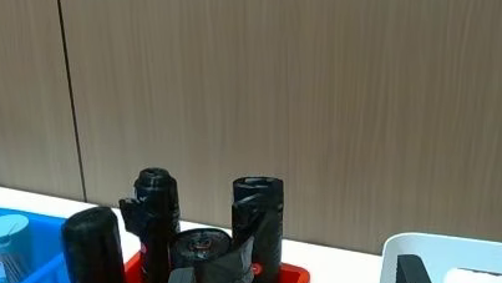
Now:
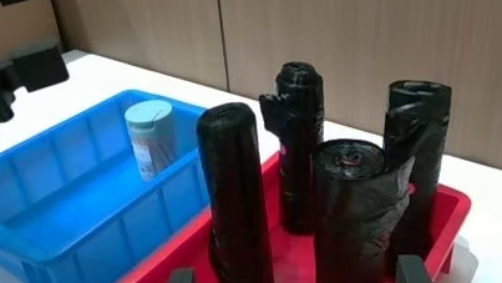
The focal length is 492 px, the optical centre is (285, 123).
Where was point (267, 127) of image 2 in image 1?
[127, 229]
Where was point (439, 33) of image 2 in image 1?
[275, 136]
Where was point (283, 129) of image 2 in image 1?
[142, 228]
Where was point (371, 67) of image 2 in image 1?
[221, 169]
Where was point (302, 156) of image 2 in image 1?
[161, 251]
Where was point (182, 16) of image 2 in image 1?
[36, 131]
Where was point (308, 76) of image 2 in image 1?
[163, 180]
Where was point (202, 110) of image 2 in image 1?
[61, 219]
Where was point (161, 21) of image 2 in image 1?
[12, 137]
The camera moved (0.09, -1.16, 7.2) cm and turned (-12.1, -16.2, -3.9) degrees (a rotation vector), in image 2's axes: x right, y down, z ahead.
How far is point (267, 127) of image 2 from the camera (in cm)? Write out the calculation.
Match in image 1: (127, 229)
Lens distortion: small
Corrected for the turn = (127, 229) rotated by (12.1, 16.2, 3.9) degrees = (270, 115)
Shift in y = 115 - 127 = -12 px
Pixels from centre = 115 - 123 = -8 px
Depth = (focal length · move down - pixels from centre · move ahead) / shift = (492 · (-1.16) - (-8) · 7.2) / (-12) = (-570.72 - (-57.6)) / (-12) = -513.12 / (-12) = 42.8 cm
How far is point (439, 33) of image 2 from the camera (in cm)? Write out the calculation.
Match in image 1: (275, 136)
Lens distortion: small
Corrected for the turn = (275, 136) rotated by (12.1, 16.2, 3.9) degrees = (421, 33)
Shift in x = 421 - 439 = -18 px
Pixels from centre = 421 - 285 = 136 px
Depth = (focal length · move right - pixels from centre · move ahead) / shift = (492 · 0.09 - 136 · 7.2) / (-18) = (44.28 - 979.2) / (-18) = -934.92 / (-18) = 51.9 cm
